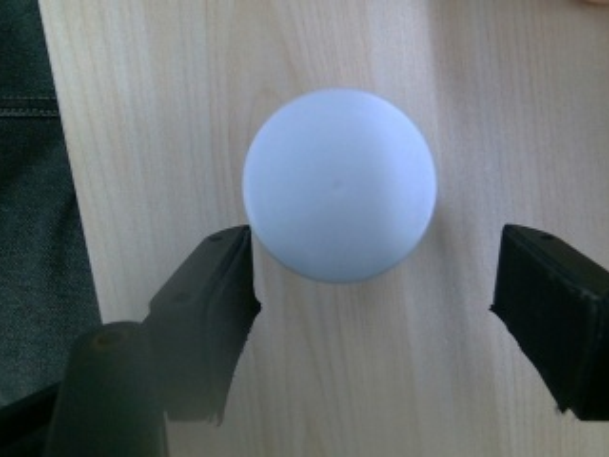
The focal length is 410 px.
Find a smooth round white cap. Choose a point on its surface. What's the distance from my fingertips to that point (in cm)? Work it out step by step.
Where the fingertips would meet: pixel (370, 260), depth ≈ 11.2 cm
Smooth round white cap: pixel (339, 187), depth ≈ 8.4 cm
Forward = object depth − fingertip depth = 8.4 − 11.2 = -2.8 cm
Right of the fingertips ≈ -0.8 cm
Down from the fingertips ≈ -1.7 cm
Straight-line distance = √(forward² + right² + down²) = √((-2.8)² + (-0.8)² + (-1.7)²) = 3.4 cm
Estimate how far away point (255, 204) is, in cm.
8.5
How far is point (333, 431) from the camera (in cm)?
15.2
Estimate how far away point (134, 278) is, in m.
0.146
